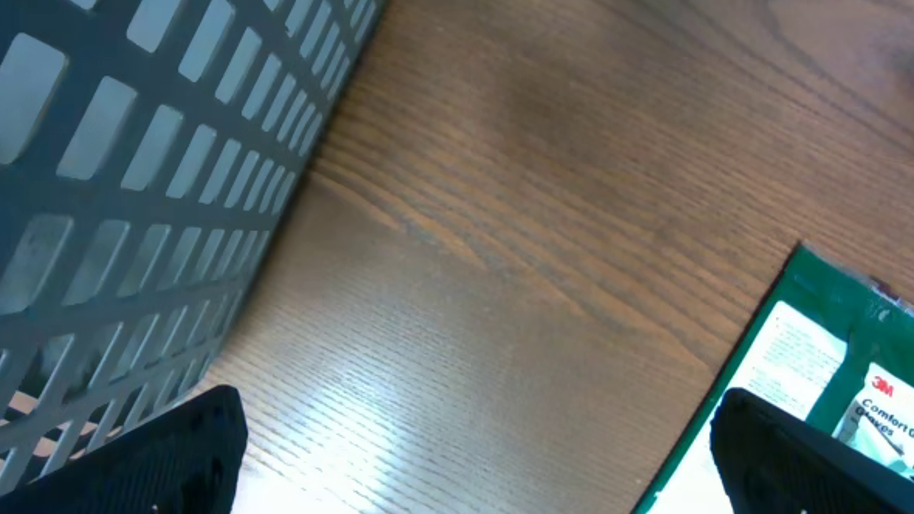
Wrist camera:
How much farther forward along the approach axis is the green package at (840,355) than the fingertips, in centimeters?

18.4 cm

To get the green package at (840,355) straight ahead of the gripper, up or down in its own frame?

down

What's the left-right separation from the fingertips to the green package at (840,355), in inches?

right: 9.3 in

